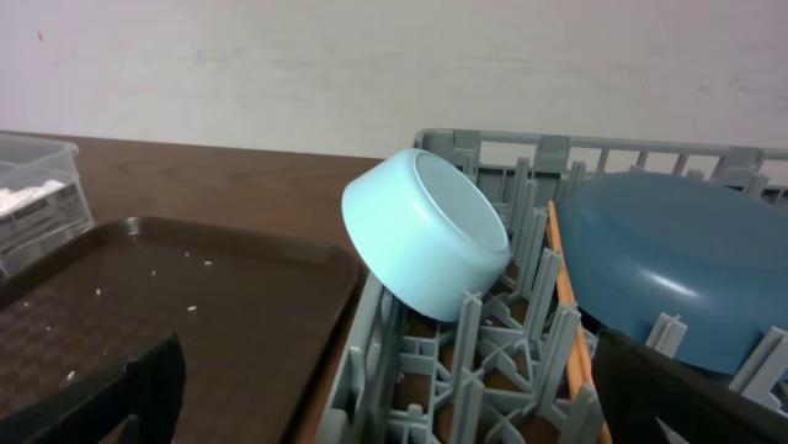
**Question:** How far is the white bowl near (422, 222) laterally from where the fingertips are in cm?
**Answer:** Right 1.7 centimetres

**Question:** How far ahead of the fingertips is the white bowl near (422, 222), measured along the gripper's pointing direction in cm?
**Answer:** 12.7 centimetres

